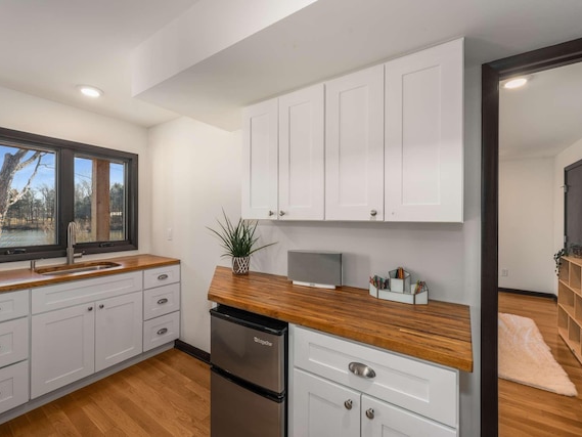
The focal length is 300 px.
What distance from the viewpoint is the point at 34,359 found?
1977 millimetres

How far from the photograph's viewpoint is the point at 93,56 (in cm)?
187

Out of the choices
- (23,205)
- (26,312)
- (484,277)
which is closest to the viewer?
(484,277)

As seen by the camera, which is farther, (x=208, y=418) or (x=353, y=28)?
(x=208, y=418)

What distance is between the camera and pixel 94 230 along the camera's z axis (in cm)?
288

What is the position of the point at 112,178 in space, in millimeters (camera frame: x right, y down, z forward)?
(-1888, -422, 3041)

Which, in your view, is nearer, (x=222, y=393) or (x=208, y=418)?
(x=222, y=393)

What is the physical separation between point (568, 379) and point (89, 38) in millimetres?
2996

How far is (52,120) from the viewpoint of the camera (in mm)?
2510

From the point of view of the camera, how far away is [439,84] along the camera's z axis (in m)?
1.36

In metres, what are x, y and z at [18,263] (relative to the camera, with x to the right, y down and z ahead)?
(-2.23, 0.37, 2.32)

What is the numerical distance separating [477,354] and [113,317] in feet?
8.46

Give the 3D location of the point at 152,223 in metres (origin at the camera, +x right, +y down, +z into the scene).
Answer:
(-1.56, 0.06, 3.27)

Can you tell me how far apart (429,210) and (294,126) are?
35.2 inches

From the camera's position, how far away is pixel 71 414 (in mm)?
1979

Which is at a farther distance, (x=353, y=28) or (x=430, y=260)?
(x=430, y=260)

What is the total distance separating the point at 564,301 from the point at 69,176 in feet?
11.8

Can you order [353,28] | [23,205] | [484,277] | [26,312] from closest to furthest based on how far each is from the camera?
[353,28], [484,277], [26,312], [23,205]

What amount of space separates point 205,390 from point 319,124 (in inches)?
83.7

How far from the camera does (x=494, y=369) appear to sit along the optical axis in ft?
4.82

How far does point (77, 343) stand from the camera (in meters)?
2.20

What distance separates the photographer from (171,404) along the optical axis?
83.2 inches

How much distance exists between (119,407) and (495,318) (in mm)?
2436
